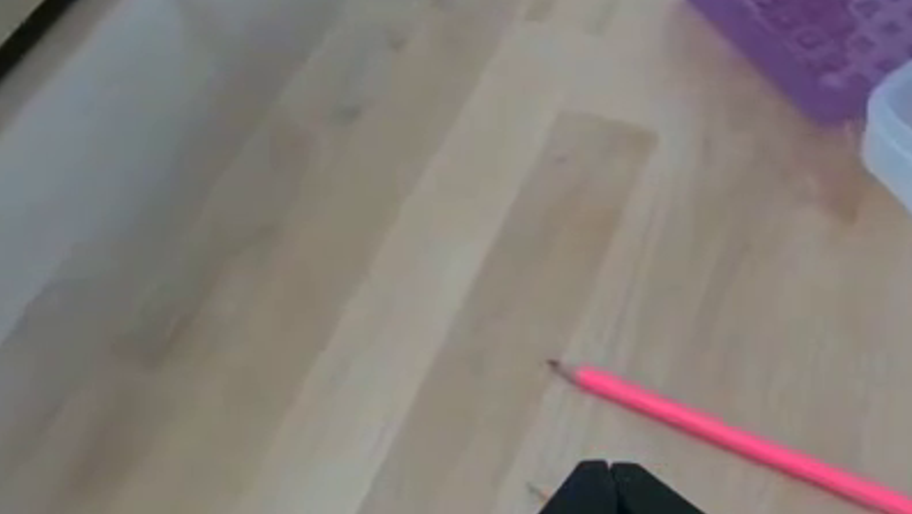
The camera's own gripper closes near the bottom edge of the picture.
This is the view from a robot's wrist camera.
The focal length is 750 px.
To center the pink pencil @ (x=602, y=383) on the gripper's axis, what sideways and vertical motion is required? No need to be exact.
right: 11 mm, then down: 47 mm
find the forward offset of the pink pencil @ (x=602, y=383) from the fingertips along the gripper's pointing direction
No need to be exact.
168 mm
